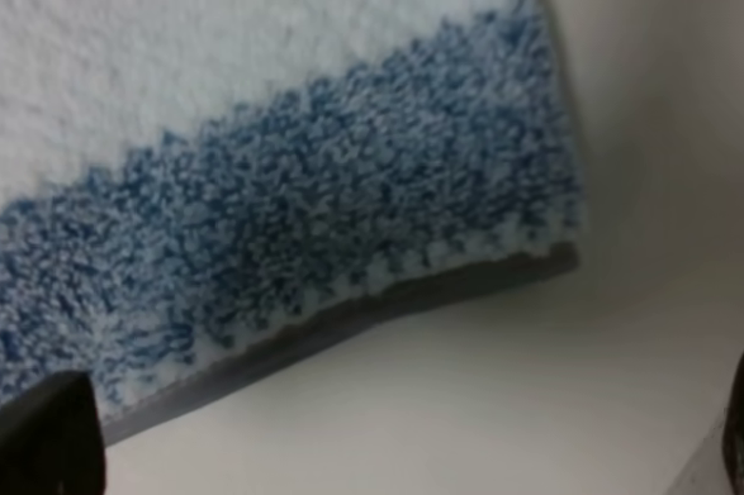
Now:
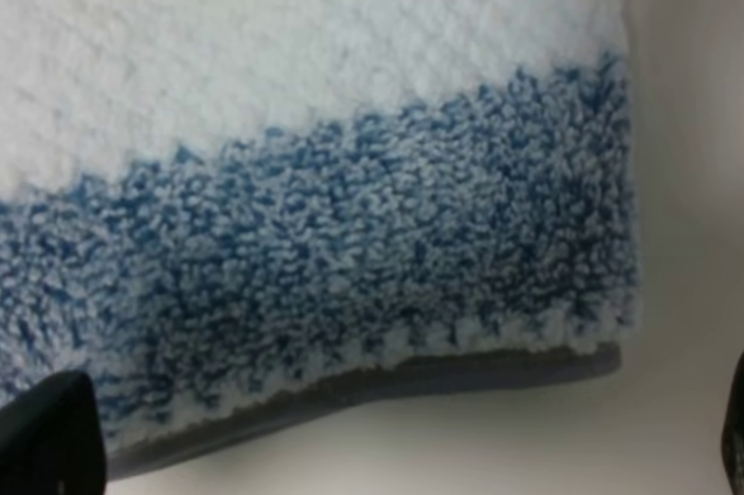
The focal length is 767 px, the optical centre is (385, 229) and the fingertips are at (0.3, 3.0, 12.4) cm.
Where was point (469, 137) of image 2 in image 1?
[410, 86]
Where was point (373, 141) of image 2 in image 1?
[326, 101]
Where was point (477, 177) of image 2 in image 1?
[424, 119]
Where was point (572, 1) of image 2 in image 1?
out of view
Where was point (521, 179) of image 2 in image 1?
[462, 114]
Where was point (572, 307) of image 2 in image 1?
[521, 217]
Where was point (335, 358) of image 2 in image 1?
[327, 293]
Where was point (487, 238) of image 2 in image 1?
[442, 171]
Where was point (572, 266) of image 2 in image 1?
[516, 182]
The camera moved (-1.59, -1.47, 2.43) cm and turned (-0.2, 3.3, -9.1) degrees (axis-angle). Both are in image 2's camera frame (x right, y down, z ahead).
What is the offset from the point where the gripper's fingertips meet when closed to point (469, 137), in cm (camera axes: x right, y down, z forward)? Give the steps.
Same point in image 1: (410, 86)
Lens distortion: small
Without the rotation = (410, 86) rotated by (0.2, -3.3, 9.1) degrees = (389, 86)
Shift in x = 389 - 469 = -80 px
Pixels from centre = 389 - 385 = 4 px
Depth = (focal length * move right - pixels from centre * move ahead) / shift = (767 * (-1.59) - 4 * 2.43) / (-80) = (-1219.53 - 9.72) / (-80) = -1229.25 / (-80) = 15.4 cm
Right of the camera = (x - centre x) * depth / focal length = (469 - 385) * 15.4 / 767 = 1.7 cm
Down from the camera = (y - centre y) * depth / focal length = (137 - 229) * 15.4 / 767 = -1.8 cm
From the fingertips = (right, down, depth) - fingertips = (1.7, -1.8, 15.4) - (0.3, 3.0, 12.4) = (1.4, -4.8, 3.0) cm
Is that point where the fingertips would close? no
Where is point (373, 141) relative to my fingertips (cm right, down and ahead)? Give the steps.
Same point in image 1: (326, 101)
Lens distortion: small
Without the rotation = (326, 101) rotated by (0.2, -3.3, 9.1) degrees = (303, 86)
Shift in x = 303 - 373 = -70 px
Pixels from centre = 303 - 385 = -82 px
Depth = (focal length * move right - pixels from centre * move ahead) / shift = (767 * (-1.59) - (-82) * 2.43) / (-70) = (-1219.53 - (-199.26)) / (-70) = -1020.27 / (-70) = 14.6 cm
Right of the camera = (x - centre x) * depth / focal length = (373 - 385) * 14.6 / 767 = -0.2 cm
Down from the camera = (y - centre y) * depth / focal length = (141 - 229) * 14.6 / 767 = -1.7 cm
From the fingertips = (right, down, depth) - fingertips = (-0.2, -1.7, 14.6) - (0.3, 3.0, 12.4) = (-0.5, -4.7, 2.2) cm
Is that point where the fingertips would close? no
